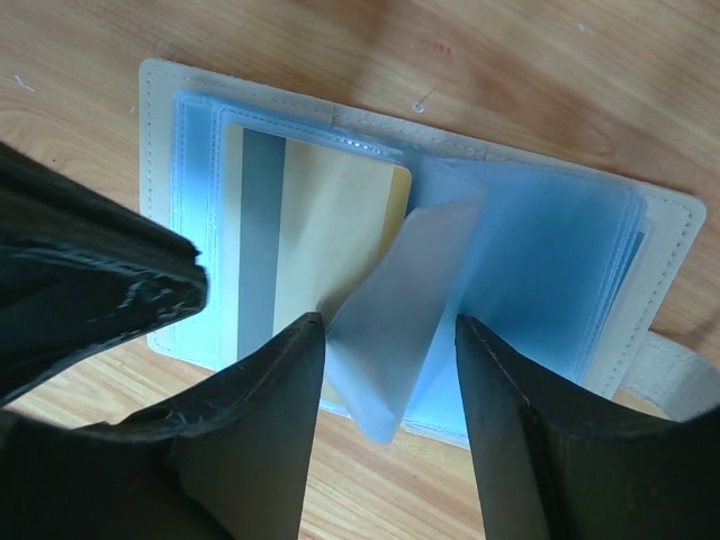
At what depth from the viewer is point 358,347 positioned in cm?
15.1

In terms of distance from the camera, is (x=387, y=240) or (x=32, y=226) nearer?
(x=32, y=226)

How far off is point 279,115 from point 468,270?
0.068 metres

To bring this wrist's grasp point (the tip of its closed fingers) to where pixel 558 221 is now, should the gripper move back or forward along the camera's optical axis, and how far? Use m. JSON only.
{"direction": "back", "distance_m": 0.024}

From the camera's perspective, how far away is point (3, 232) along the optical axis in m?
0.075

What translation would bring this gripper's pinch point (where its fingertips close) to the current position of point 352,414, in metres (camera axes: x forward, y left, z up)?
(0.018, 0.008, -0.033)

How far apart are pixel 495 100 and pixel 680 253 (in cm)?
6.5

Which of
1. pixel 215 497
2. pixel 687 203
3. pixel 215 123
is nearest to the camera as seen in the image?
pixel 215 497

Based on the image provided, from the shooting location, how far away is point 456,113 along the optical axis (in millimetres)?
127

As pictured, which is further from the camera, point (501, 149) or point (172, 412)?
point (501, 149)

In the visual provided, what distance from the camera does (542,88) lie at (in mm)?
119

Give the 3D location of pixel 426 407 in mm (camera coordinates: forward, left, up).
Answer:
(159, -22, -46)

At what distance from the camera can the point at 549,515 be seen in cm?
6.6

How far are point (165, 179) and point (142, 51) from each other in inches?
1.47

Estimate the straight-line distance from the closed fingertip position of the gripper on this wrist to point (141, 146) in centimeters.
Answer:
9.2

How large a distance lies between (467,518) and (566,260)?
0.118 meters

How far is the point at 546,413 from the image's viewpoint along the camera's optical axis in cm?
7.1

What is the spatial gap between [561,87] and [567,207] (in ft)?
0.100

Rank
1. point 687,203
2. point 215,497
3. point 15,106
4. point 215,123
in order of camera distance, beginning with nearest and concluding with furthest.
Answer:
point 215,497 < point 687,203 < point 215,123 < point 15,106

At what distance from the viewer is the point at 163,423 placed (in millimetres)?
70

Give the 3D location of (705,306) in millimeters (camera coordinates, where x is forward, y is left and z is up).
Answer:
(130, -99, -10)

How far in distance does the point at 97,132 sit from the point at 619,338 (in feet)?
0.575

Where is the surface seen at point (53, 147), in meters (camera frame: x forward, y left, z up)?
(0.166, 0.101, 0.040)

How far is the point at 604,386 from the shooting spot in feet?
0.481

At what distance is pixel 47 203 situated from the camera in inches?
3.49

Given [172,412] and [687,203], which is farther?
[687,203]

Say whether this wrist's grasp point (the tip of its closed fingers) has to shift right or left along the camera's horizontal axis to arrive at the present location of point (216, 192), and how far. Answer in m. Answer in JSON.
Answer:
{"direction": "left", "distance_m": 0.048}
